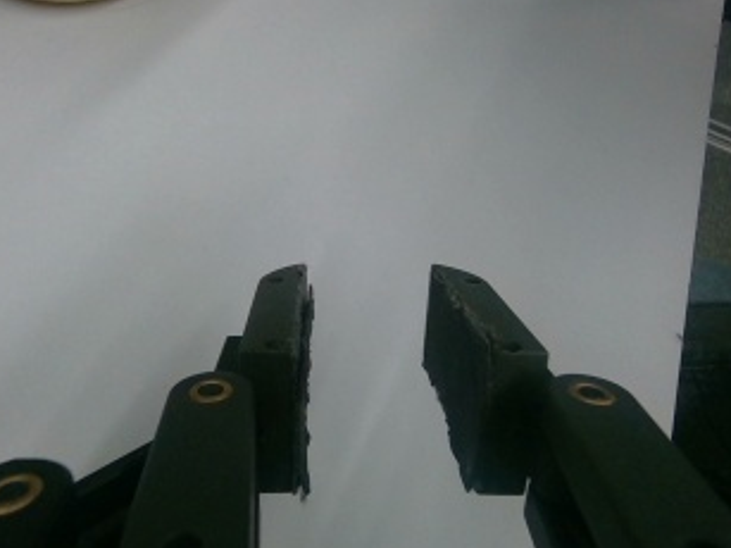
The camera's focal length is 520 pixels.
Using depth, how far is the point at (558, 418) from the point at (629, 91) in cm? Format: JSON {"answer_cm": 26.1}
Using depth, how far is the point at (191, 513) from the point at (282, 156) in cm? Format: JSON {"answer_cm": 18.4}
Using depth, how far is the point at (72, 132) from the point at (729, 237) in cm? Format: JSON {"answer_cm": 117.2}
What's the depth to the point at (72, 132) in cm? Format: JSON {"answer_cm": 20.4}
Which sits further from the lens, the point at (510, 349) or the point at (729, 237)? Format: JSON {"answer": "point at (729, 237)"}
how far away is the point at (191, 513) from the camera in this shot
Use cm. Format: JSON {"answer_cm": 5.0}
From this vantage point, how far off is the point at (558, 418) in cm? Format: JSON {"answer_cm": 7.1}
